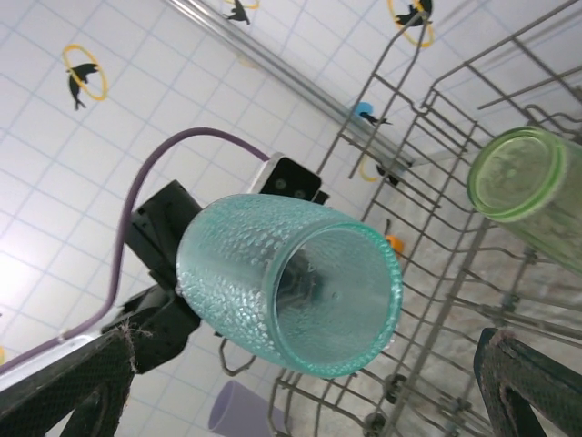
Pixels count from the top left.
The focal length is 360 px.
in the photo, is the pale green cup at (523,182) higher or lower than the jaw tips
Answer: higher
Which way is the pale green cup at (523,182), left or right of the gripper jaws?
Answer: right
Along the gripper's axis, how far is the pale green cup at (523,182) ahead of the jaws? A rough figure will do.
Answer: approximately 0.13 m
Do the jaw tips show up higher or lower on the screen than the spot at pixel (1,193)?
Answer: lower
